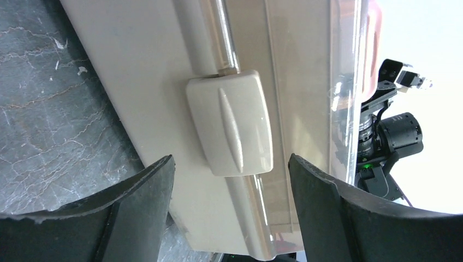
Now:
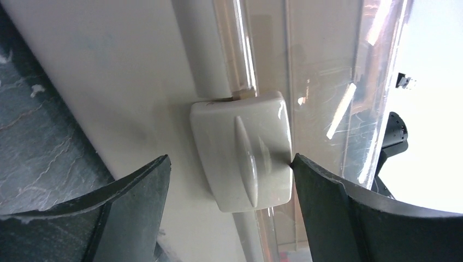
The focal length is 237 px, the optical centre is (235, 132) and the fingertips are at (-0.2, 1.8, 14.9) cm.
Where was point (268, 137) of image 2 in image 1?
[246, 108]
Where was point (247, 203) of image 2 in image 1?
[235, 169]
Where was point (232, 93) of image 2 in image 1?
[218, 70]
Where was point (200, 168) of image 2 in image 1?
[197, 137]
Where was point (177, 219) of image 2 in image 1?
[181, 183]
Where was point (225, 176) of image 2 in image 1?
[215, 143]
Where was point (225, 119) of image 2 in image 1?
[212, 91]
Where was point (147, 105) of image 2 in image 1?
[156, 81]
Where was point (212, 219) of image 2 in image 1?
[209, 184]
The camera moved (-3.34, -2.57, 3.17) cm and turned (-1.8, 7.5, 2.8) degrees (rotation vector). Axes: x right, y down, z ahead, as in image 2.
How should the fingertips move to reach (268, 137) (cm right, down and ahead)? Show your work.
Match in image 1: (246, 108)
Lens distortion: small
Corrected for the turn = (246, 108) rotated by (1.8, -7.5, -2.8) degrees = (214, 101)
Disparity in x = 214 − 268 = -54 px
Pixels from centre = 214 − 235 = -21 px
Depth = (focal length × move right − pixels from centre × move ahead) ÷ disparity = (237 × (-3.34) − (-21) × 3.17) ÷ (-54) = (-791.58 − (-66.57)) ÷ (-54) = -725.01 ÷ (-54) = 13.4 cm
Right of the camera = (x − centre x) × depth ÷ focal length = (268 − 235) × 13.4 ÷ 237 = 1.9 cm
Down from the camera = (y − centre y) × depth ÷ focal length = (137 − 132) × 13.4 ÷ 237 = 0.3 cm
Offset = (right, down, depth) − fingertips = (1.9, 0.3, 13.4) − (-0.2, 1.8, 14.9) = (2.1, -1.5, -1.5) cm
Between the fingers? no
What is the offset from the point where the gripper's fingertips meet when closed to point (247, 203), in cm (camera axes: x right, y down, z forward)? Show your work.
Match in image 1: (235, 169)
Lens distortion: small
Corrected for the turn = (235, 169) rotated by (1.8, -7.5, -2.8) degrees = (206, 162)
Disparity in x = 206 − 247 = -41 px
Pixels from centre = 206 − 235 = -29 px
Depth = (focal length × move right − pixels from centre × move ahead) ÷ disparity = (237 × (-3.34) − (-29) × 3.17) ÷ (-41) = (-791.58 − (-91.93)) ÷ (-41) = -699.65 ÷ (-41) = 17.1 cm
Right of the camera = (x − centre x) × depth ÷ focal length = (247 − 235) × 17.1 ÷ 237 = 0.9 cm
Down from the camera = (y − centre y) × depth ÷ focal length = (203 − 132) × 17.1 ÷ 237 = 5.1 cm
Offset = (right, down, depth) − fingertips = (0.9, 5.1, 17.1) − (-0.2, 1.8, 14.9) = (1.1, 3.3, 2.2) cm
Between the fingers? no
